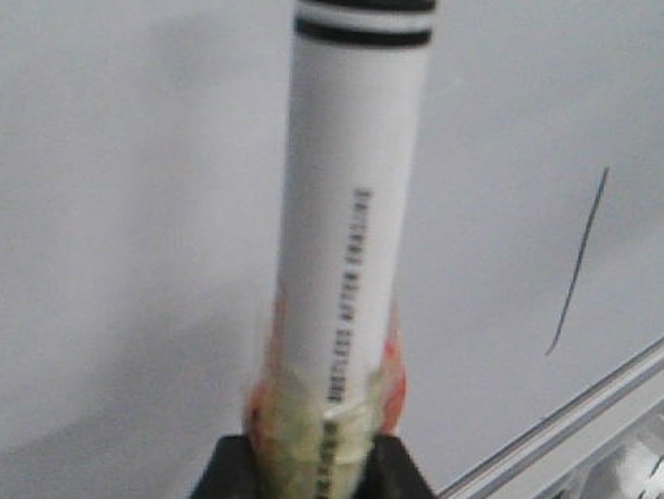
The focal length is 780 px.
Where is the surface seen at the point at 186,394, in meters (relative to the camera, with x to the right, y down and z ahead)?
(-0.028, 0.028, 0.151)

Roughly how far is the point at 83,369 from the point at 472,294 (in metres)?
0.10

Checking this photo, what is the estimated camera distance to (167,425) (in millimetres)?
152

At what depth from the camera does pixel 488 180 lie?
175mm

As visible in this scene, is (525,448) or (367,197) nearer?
(367,197)

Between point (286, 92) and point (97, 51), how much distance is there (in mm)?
33

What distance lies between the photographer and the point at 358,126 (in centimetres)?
7.5

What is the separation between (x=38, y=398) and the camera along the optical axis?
128 millimetres

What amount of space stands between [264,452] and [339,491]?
0.034 feet

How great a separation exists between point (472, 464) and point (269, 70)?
19.1 centimetres

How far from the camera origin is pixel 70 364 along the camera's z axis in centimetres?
12.8

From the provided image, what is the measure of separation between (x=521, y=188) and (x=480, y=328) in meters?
0.04

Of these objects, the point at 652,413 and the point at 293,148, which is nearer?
the point at 293,148

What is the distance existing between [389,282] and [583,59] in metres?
0.11

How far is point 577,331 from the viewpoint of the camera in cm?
26.0

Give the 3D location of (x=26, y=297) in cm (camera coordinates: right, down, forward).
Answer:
(-4.6, 0.7, 11.6)

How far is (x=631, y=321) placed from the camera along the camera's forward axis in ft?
0.95

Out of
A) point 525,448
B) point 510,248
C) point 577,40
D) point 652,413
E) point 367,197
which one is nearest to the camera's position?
point 367,197

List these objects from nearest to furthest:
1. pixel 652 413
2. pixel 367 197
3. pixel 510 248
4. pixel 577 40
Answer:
1. pixel 367 197
2. pixel 577 40
3. pixel 510 248
4. pixel 652 413

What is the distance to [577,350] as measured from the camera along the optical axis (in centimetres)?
27.1

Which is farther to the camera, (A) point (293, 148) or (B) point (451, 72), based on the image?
(B) point (451, 72)

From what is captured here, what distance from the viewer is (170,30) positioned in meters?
0.11

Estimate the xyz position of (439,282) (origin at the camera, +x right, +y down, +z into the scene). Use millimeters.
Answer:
(25, 8, 186)
